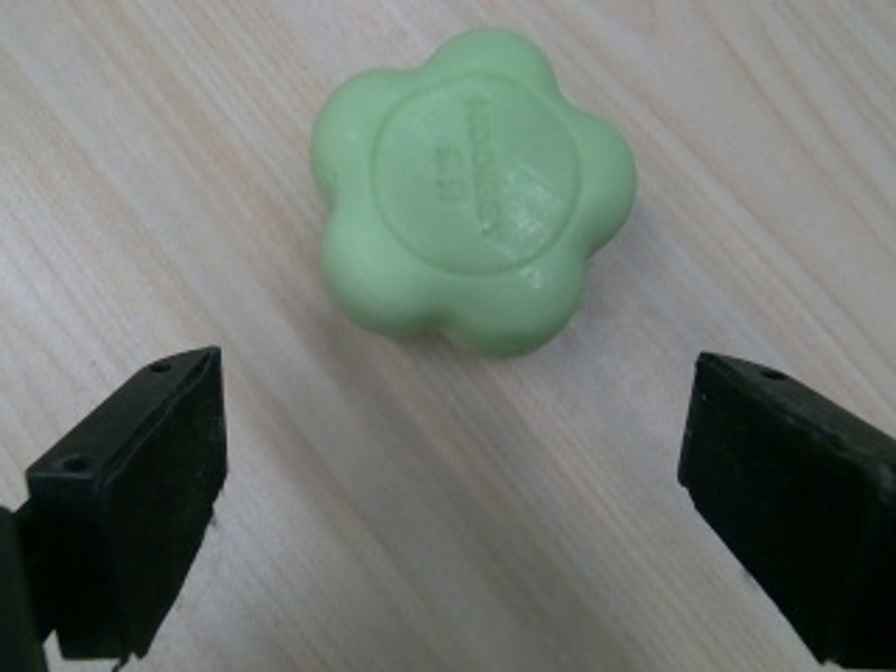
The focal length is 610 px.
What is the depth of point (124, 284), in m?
0.14
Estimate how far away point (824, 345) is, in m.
0.15
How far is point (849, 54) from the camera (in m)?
0.16
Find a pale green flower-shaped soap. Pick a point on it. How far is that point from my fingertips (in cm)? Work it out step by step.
Where the fingertips would meet: pixel (442, 371), depth ≈ 11.2 cm
Pale green flower-shaped soap: pixel (474, 175), depth ≈ 11.3 cm
Forward = object depth - fingertip depth = 11.3 - 11.2 = 0.1 cm
Right of the fingertips ≈ 0.6 cm
Down from the fingertips ≈ -3.6 cm
Distance = √(forward² + right² + down²) = √(0.1² + 0.6² + (-3.6)²) = 3.7 cm
